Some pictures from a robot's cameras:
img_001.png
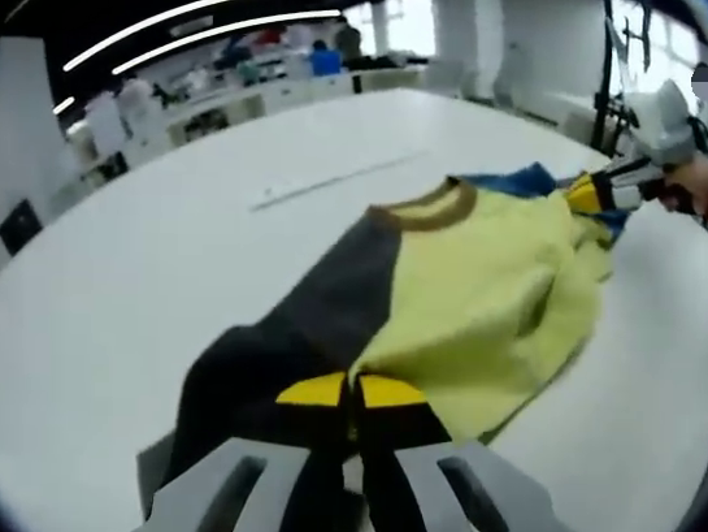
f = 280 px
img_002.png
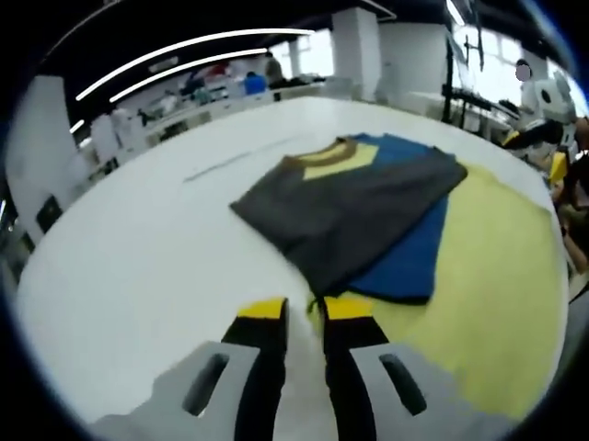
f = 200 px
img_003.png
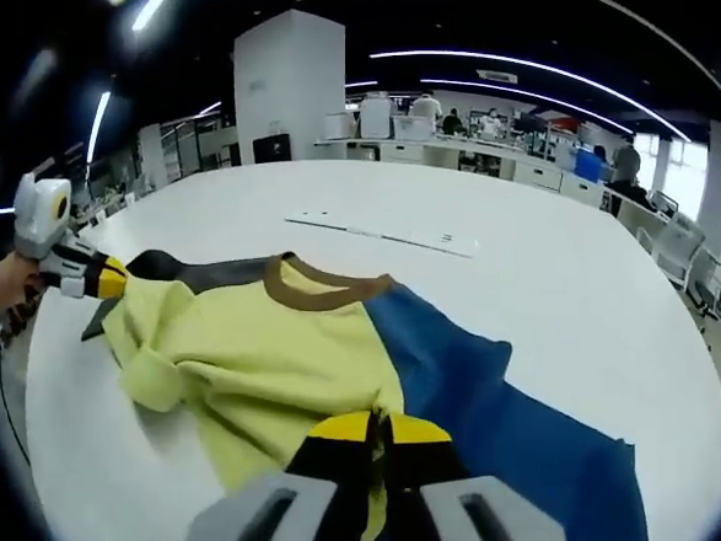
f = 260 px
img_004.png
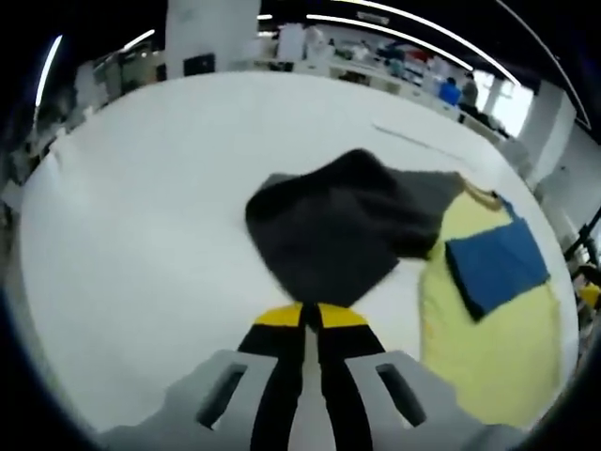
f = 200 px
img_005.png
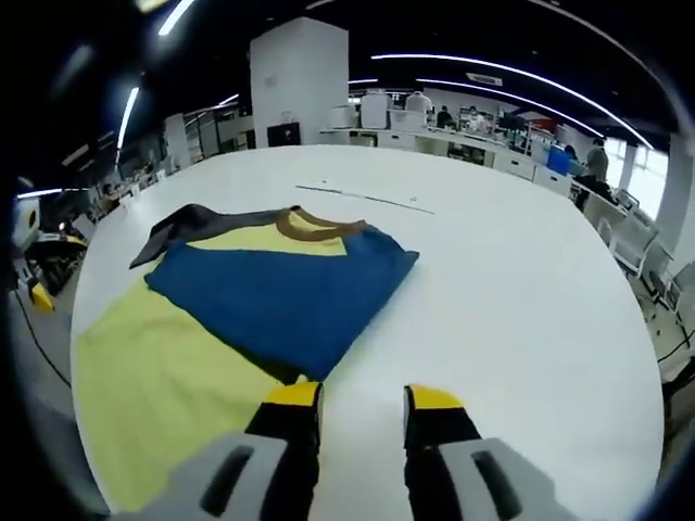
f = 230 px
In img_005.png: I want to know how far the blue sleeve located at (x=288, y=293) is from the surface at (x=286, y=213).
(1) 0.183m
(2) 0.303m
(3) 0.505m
(1)
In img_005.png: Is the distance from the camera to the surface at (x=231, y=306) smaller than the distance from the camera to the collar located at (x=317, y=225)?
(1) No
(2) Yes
(2)
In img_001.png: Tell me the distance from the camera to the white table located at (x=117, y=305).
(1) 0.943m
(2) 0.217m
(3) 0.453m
(2)
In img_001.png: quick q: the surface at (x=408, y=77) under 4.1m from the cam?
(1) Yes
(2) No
(1)
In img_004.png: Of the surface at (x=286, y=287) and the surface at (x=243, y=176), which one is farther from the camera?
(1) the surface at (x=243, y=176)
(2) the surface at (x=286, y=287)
(1)
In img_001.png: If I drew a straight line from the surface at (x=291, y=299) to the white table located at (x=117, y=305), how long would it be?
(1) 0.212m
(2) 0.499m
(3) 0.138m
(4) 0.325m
(1)
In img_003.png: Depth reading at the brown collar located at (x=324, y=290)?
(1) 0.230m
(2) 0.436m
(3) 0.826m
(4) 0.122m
(1)
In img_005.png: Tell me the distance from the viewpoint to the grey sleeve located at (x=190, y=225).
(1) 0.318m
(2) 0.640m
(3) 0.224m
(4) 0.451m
(1)
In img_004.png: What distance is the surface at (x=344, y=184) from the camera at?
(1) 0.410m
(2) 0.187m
(2)
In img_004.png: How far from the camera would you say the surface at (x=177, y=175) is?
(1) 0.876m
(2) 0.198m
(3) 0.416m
(2)
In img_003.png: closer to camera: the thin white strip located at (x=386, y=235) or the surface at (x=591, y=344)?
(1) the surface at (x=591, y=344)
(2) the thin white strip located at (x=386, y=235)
(1)
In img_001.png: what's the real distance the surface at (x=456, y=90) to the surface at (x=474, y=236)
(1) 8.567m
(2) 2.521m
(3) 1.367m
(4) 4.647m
(2)
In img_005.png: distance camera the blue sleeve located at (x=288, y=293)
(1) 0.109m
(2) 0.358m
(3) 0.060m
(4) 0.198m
(4)
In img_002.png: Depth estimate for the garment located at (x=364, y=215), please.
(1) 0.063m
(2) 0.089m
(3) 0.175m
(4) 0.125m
(3)
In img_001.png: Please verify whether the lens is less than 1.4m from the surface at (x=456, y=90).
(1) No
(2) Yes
(1)
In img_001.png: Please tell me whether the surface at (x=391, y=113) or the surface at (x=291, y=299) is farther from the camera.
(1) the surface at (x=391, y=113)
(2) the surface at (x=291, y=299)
(1)
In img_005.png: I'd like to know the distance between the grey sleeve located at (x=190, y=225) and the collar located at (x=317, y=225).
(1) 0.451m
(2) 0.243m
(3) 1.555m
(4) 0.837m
(2)
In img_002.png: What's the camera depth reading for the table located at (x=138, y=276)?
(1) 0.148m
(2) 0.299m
(1)
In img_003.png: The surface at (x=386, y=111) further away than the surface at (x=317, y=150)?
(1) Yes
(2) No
(2)
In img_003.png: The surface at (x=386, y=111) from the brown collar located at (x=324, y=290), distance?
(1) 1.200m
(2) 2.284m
(2)
